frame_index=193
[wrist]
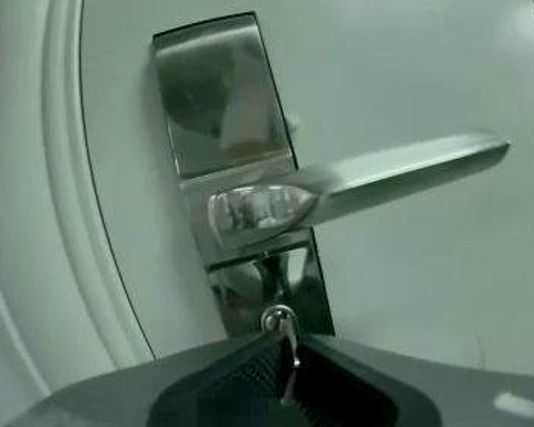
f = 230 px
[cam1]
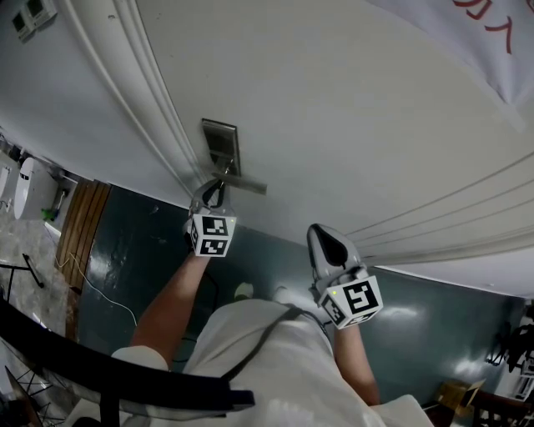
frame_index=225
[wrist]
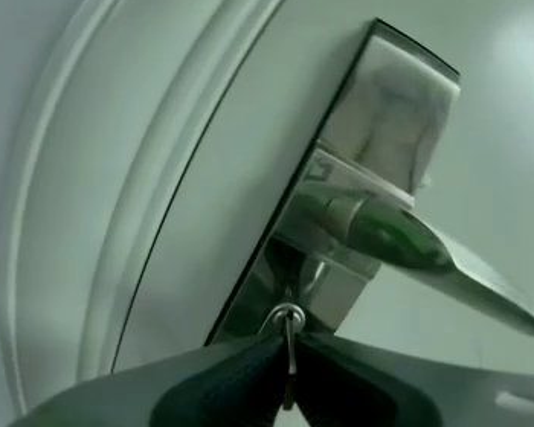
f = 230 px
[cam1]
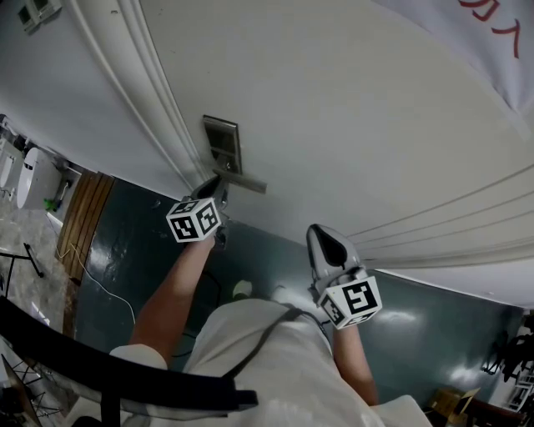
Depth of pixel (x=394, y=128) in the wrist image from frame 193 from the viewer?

0.138m.

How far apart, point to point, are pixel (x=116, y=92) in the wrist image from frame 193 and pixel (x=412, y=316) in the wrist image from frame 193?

0.245m.

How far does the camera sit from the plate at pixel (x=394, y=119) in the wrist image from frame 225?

0.115m.

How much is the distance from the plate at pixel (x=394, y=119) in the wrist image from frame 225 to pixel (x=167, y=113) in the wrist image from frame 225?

0.128m.

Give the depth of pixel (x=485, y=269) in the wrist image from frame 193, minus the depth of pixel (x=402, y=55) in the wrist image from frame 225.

0.028m.

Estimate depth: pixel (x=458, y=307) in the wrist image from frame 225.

0.134m.

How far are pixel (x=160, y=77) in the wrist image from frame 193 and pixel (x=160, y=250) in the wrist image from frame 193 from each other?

0.104m.

